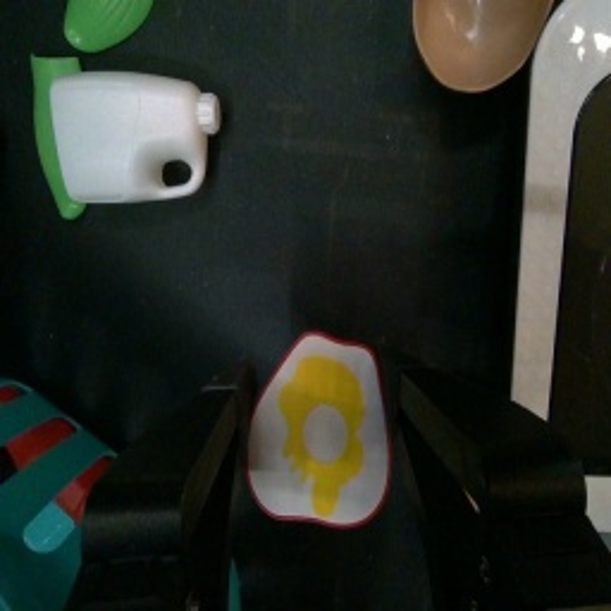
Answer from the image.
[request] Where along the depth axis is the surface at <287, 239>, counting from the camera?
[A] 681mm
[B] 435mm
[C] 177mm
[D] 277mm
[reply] C
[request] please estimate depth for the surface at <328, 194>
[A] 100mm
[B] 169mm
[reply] B
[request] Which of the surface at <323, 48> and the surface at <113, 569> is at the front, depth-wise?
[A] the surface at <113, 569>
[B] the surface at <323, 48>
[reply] A
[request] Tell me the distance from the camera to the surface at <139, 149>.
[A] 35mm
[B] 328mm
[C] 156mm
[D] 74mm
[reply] C
